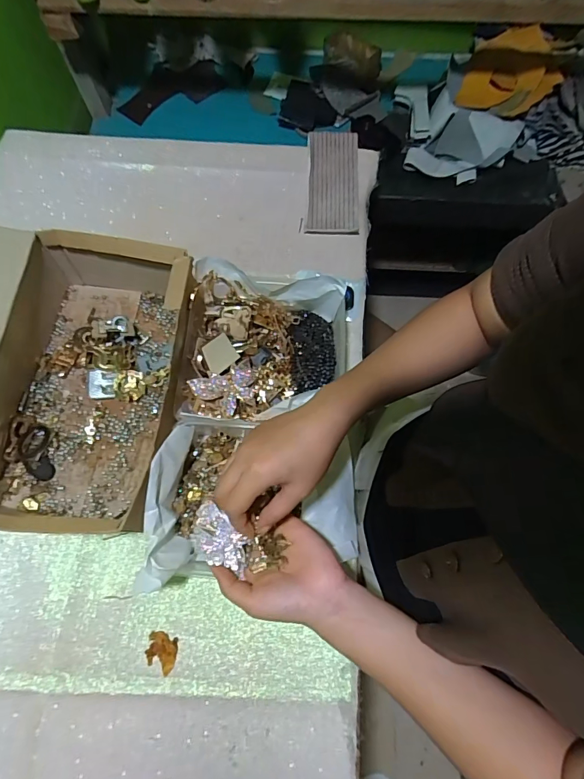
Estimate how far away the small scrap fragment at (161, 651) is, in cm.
45.8
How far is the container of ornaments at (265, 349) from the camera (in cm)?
54.1
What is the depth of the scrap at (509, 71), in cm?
79.6
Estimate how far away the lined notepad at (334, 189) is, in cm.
65.7
